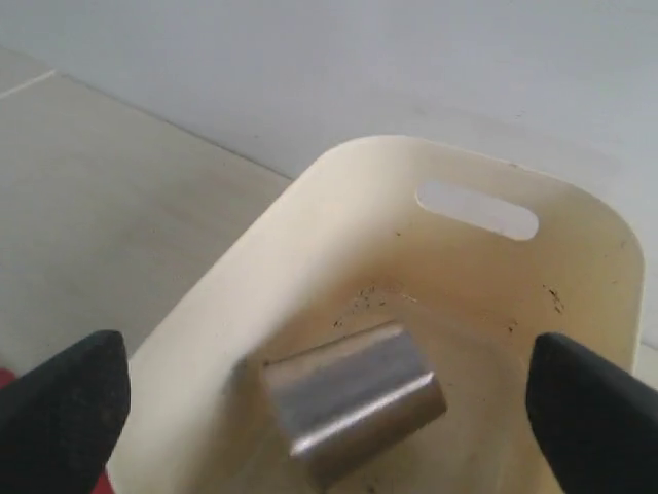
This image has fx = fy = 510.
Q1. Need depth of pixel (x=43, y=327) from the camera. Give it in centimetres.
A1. roughly 38.7 centimetres

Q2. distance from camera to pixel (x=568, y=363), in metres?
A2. roughly 0.103 metres

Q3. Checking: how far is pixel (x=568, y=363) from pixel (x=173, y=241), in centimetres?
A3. roughly 39.3 centimetres

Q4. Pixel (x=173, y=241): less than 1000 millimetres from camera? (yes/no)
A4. yes

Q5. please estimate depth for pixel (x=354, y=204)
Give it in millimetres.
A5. roughly 339 millimetres

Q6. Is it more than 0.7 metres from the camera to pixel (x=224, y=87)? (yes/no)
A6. no

